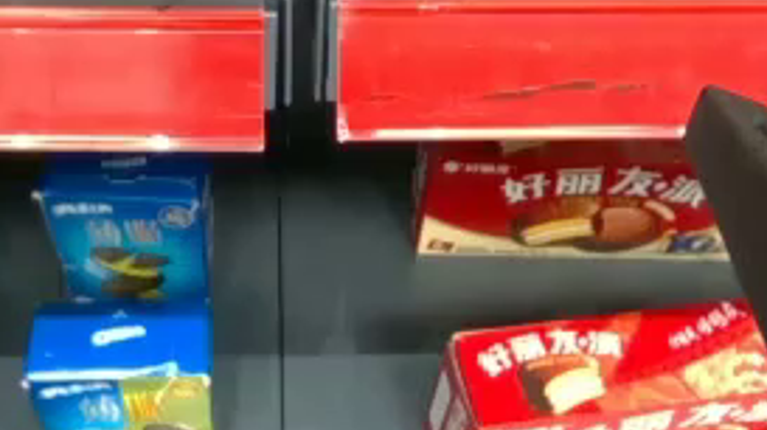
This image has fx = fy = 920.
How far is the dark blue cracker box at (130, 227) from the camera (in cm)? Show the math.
Real span ≈ 10.2 cm
Edge pixels: (49, 227), (206, 227)
Apparent span = 206 - 49 = 157 px
Depth = focal length × real span / apparent span = 920 × 10.2 / 157 = 59.8 cm
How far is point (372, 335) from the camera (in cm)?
66.7
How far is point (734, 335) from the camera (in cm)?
52.1
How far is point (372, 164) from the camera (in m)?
0.746
